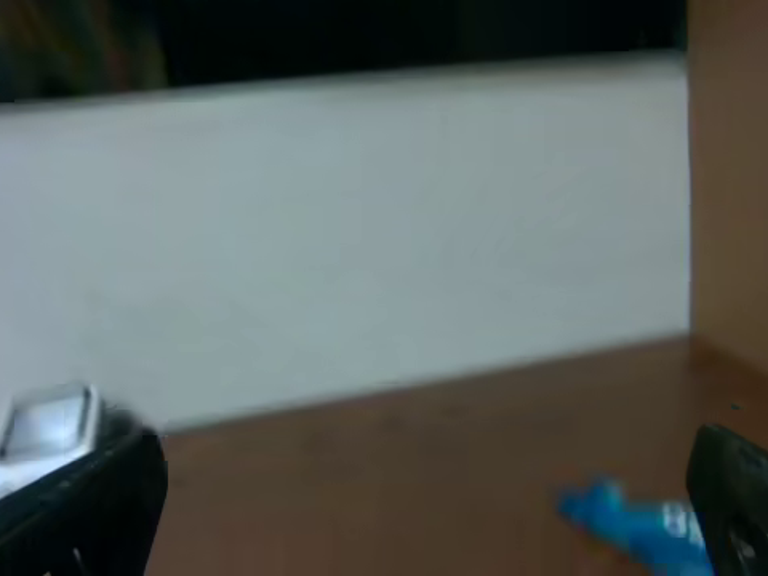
fingertip approach offset of the blue packet @ x=632, y=522: 21 centimetres
L/R offset from the fingertips to the blue packet @ x=632, y=522: right 16 centimetres
gripper-frame up/down to the blue packet @ x=632, y=522: down 25 centimetres
